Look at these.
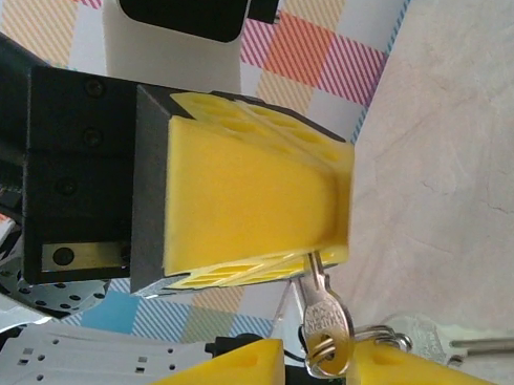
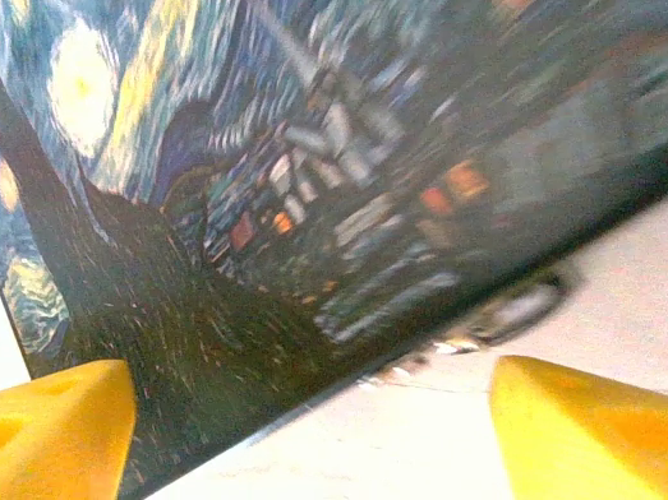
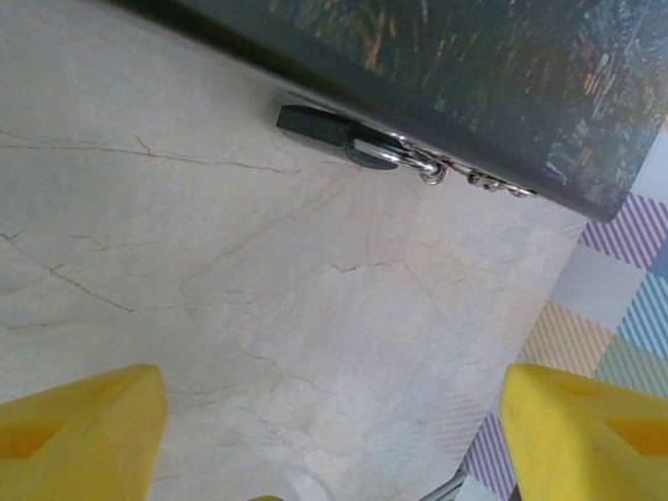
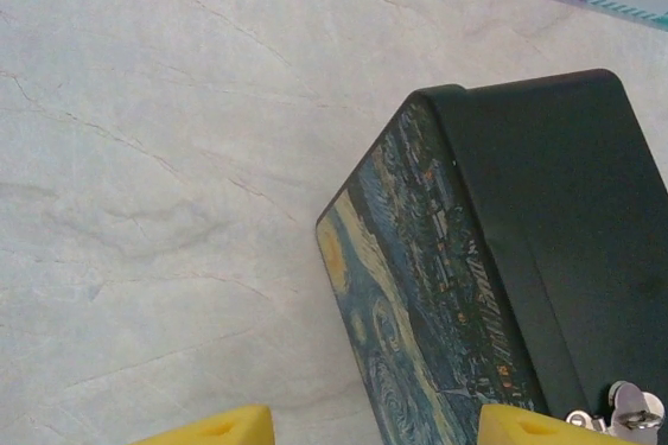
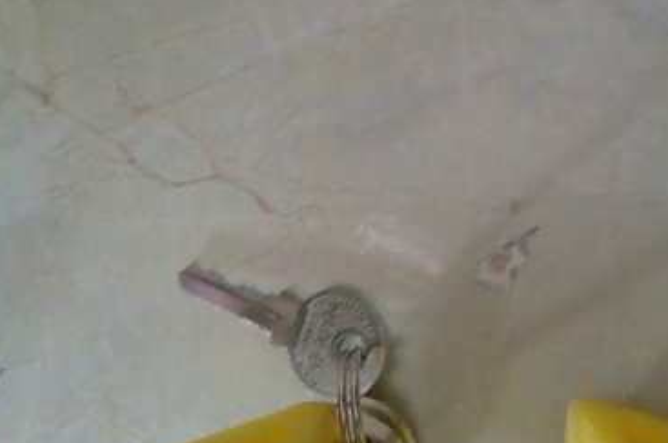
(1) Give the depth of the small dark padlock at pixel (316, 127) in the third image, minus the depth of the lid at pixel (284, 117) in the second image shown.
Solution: 62 millimetres.
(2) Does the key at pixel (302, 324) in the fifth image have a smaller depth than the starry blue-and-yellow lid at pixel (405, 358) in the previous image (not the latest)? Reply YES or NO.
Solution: YES.
